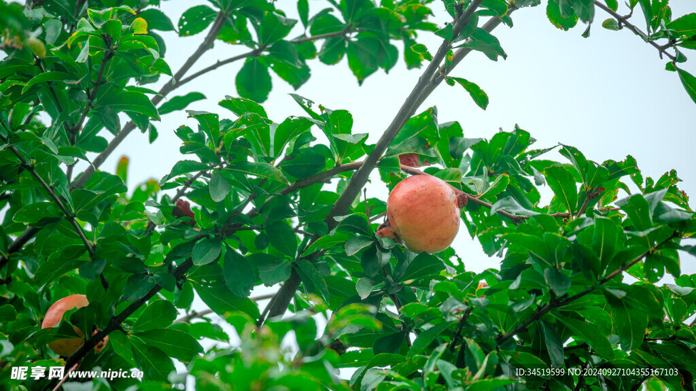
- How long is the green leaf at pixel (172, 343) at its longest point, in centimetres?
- 7.2 cm
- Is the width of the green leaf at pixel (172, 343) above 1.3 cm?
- yes
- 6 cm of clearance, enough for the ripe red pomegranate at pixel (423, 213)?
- no
